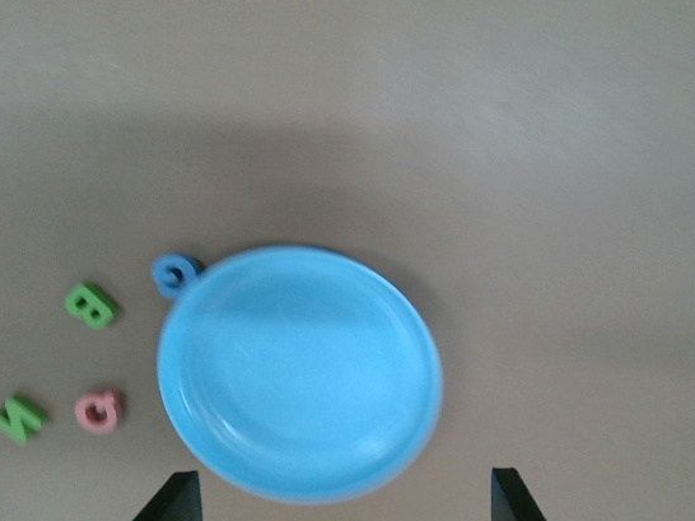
Verify: TCP axis passes within 3 centimeters of the blue plate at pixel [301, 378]. Answer: No.
Going 30 centimeters along the direction the fingers point: short of the blue plate still? Answer: No.
